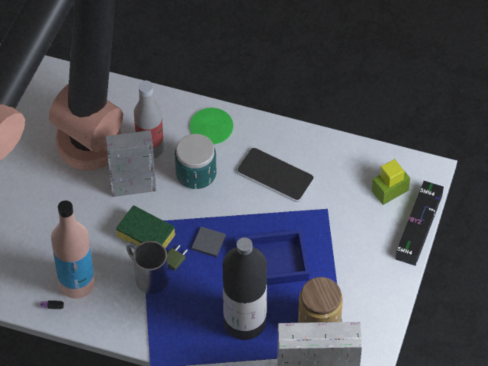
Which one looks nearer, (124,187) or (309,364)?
(309,364)

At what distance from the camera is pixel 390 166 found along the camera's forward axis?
4109 mm

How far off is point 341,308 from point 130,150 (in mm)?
555

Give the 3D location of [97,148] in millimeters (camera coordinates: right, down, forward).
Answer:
(-316, -75, 4149)

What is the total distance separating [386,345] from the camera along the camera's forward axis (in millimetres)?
3978

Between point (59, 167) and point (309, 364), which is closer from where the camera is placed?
point (309, 364)

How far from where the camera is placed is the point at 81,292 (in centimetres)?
402.3

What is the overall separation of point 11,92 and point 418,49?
69.85 inches

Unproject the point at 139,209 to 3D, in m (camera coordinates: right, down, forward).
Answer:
(-0.224, 0.056, 4.114)

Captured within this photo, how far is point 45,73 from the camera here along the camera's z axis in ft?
14.286

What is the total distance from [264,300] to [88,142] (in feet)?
1.773

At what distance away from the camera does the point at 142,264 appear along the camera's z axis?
406.1 cm

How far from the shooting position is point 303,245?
407.1cm

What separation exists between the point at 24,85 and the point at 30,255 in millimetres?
553

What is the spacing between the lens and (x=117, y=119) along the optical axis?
4152 millimetres

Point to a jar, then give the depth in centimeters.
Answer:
(320, 301), 388.4 centimeters

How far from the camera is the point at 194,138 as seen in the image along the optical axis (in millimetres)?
4141

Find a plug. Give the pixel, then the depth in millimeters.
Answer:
[175,258], 4072 millimeters
